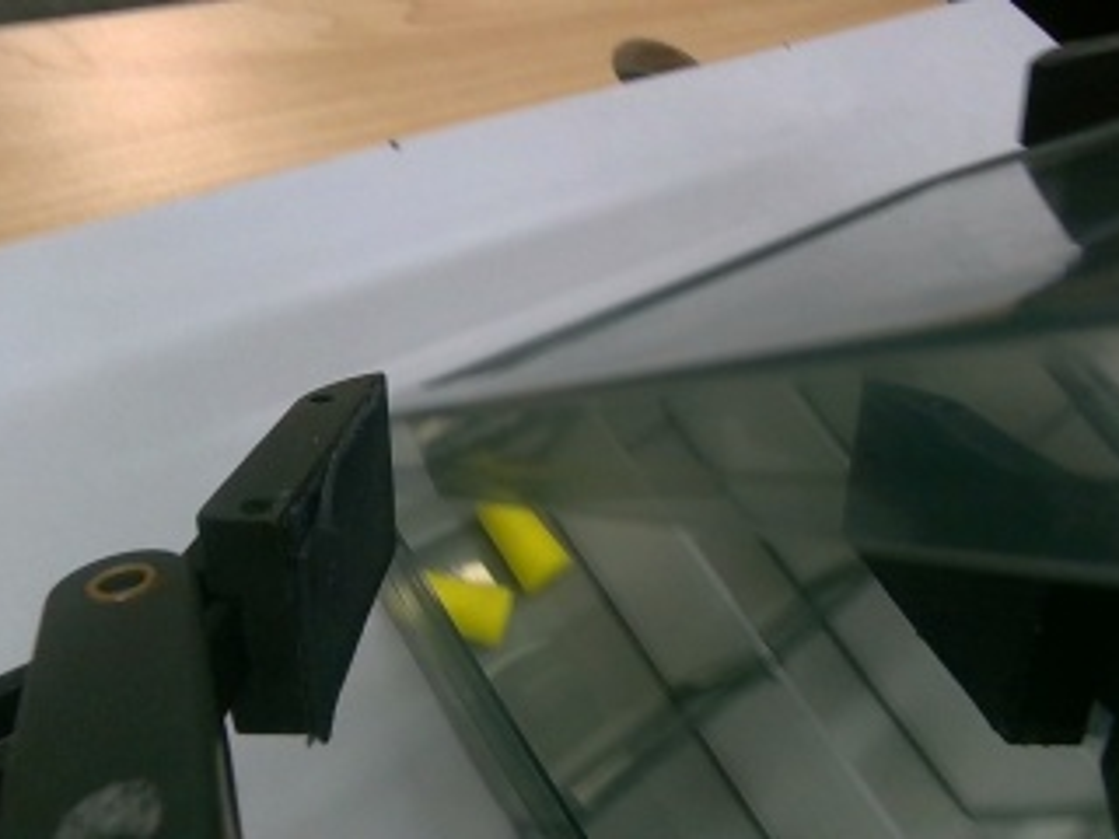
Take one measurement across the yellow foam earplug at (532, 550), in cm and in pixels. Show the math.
Actual span ~ 2.1 cm
Edge pixels: (502, 503), (551, 580)
Span in the image = sqrt((551 - 502)**2 + (580 - 503)**2) = 91 px
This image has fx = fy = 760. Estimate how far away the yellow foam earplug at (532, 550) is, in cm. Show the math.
Distance = focal length * actual span / span in the image = 760 * 2.1 / 91 = 17.5 cm
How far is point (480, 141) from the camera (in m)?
0.25
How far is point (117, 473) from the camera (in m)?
0.17
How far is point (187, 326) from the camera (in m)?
0.19
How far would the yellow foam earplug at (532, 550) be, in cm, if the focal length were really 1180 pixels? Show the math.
Distance = focal length * actual span / span in the image = 1180 * 2.1 / 91 = 27.2 cm
